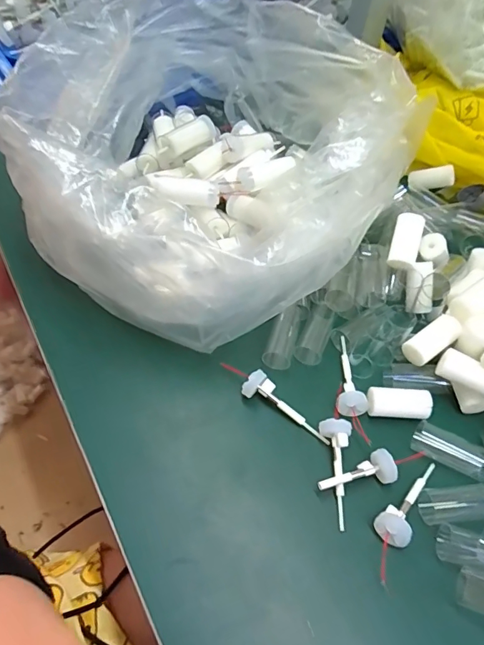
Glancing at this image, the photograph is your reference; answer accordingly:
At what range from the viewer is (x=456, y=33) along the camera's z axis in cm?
43.7

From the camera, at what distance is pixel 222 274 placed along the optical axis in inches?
11.86

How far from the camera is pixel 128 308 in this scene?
0.34 meters

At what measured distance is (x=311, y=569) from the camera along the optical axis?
0.26 meters

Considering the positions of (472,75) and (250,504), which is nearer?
(250,504)

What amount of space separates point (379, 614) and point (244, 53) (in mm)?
501

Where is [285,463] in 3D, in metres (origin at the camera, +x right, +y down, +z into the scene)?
(0.029, 0.092, 0.296)

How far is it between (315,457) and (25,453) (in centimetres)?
99.3

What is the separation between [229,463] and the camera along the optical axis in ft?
0.98

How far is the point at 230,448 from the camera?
0.31 meters

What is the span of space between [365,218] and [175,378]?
0.580ft

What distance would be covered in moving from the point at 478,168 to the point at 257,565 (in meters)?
0.41

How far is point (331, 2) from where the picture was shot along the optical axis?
604 millimetres

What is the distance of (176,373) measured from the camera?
34.4cm

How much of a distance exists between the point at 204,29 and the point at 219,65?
0.04m

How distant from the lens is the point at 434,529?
0.889 ft

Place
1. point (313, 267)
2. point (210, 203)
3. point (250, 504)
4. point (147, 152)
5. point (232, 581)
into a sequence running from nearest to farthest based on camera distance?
point (232, 581) < point (250, 504) < point (313, 267) < point (210, 203) < point (147, 152)

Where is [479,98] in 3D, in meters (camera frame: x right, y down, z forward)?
(0.227, -0.213, 0.449)

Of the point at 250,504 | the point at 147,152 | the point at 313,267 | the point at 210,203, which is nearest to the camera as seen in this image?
the point at 250,504

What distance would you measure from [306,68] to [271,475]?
1.122 feet

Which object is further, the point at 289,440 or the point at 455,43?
the point at 455,43

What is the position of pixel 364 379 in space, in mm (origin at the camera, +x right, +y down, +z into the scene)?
(91, 43, 340)

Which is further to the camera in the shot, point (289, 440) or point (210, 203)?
point (210, 203)
